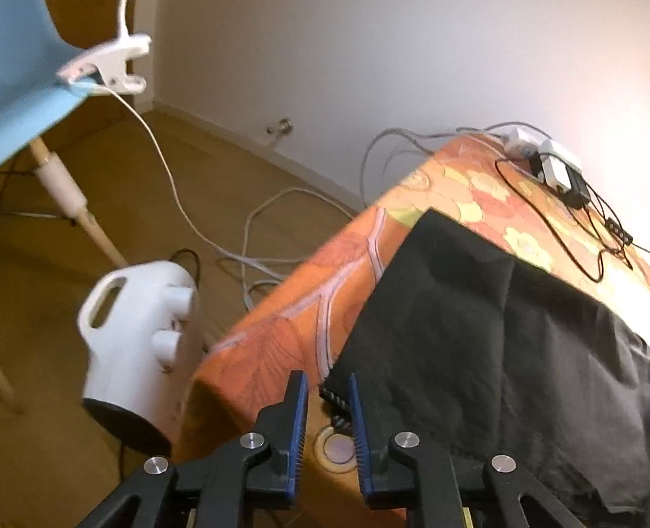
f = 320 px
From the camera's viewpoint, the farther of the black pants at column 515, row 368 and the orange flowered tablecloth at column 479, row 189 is the orange flowered tablecloth.
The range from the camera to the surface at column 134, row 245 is 60.1 centimetres.
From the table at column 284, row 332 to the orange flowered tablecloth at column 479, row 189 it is 29.0 centimetres.
